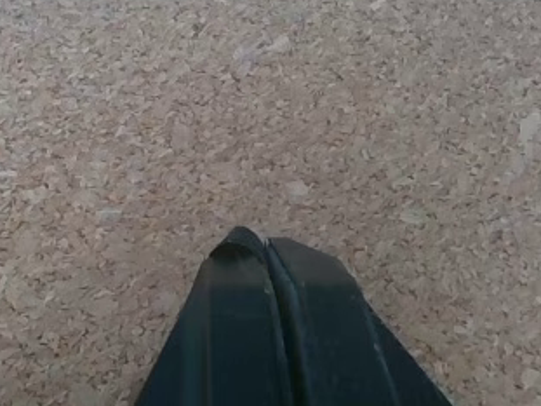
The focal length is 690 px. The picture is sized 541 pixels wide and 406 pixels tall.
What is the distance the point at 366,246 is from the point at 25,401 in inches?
2.25

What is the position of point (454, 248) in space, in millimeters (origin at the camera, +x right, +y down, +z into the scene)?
(30, 7, 114)

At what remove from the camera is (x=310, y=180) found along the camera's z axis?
120mm

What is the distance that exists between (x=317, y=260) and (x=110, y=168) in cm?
4.4

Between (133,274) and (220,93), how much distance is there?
42 millimetres

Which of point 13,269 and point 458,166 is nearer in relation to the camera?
point 13,269

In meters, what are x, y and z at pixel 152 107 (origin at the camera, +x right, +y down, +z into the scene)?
(-0.022, -0.018, 0.126)

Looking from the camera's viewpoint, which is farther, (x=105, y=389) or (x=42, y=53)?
(x=42, y=53)

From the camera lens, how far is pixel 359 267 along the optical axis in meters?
0.110

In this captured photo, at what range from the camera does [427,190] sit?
0.396 ft

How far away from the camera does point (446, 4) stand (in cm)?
15.1

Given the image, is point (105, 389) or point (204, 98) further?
point (204, 98)

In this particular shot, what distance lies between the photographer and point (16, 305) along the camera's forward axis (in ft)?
0.328

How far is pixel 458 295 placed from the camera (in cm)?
10.9

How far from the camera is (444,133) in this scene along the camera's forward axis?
129 mm

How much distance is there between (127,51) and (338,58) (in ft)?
0.137

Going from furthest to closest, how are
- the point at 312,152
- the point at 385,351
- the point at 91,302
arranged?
1. the point at 312,152
2. the point at 91,302
3. the point at 385,351

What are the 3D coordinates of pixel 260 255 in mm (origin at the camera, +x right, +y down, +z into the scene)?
(-2, 7, 93)

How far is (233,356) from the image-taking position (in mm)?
70

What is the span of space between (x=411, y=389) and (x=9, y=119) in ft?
0.282

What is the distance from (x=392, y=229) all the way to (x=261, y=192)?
2.2 centimetres

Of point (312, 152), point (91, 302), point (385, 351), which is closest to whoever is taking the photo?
point (385, 351)

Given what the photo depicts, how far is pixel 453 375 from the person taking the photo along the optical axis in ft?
0.333
